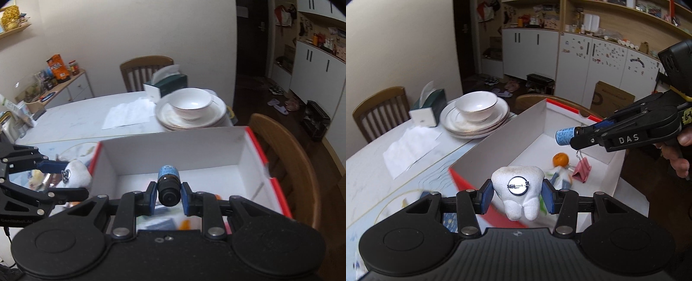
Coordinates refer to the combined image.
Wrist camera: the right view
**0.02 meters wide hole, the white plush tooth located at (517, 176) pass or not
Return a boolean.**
false

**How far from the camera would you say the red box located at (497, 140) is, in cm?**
approx. 29.6 centimeters

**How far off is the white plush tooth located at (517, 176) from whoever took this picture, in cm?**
approx. 13.0 centimeters

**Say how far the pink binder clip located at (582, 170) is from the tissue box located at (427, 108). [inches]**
approx. 18.0 inches

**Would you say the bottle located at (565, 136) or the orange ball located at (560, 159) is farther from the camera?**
the orange ball

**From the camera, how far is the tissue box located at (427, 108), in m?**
approx. 0.428 meters

